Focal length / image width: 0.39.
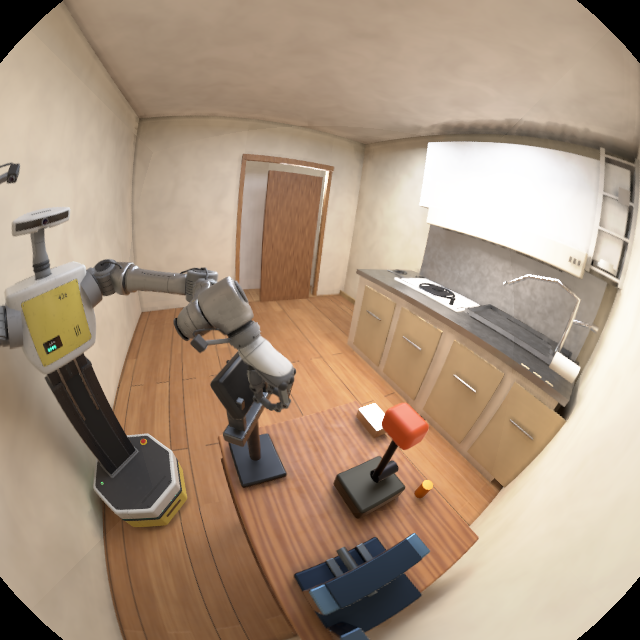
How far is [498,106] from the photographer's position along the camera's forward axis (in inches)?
41.18

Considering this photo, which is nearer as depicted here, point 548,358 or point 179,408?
point 548,358

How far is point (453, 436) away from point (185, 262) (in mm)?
3632

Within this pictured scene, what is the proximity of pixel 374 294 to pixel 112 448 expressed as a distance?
2387 mm

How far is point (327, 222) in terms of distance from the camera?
12.120ft

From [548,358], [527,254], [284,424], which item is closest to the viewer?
[284,424]

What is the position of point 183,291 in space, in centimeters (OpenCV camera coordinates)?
(-42.0, -8.8, 67.8)

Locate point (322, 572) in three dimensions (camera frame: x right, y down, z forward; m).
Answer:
(0.006, 0.568, 0.348)

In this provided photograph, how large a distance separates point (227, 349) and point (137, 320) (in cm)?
150.0

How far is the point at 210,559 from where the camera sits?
752mm

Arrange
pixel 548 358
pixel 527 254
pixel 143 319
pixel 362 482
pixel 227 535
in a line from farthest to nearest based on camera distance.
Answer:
pixel 143 319 > pixel 527 254 > pixel 548 358 > pixel 227 535 > pixel 362 482

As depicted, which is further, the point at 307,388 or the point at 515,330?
the point at 307,388

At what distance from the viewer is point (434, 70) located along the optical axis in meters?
0.93

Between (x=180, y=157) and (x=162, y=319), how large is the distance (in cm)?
214.5

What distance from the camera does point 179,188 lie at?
8.192ft

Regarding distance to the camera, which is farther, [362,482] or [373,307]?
[373,307]

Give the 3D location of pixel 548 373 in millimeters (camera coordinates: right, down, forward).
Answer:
(1445, 338, 1064)

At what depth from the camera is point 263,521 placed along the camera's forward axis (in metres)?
0.48

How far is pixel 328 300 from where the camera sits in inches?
161.28

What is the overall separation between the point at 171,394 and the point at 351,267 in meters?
3.35

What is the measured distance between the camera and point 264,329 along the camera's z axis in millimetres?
2981

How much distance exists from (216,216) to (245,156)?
2.951ft

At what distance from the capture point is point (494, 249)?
6.134 ft
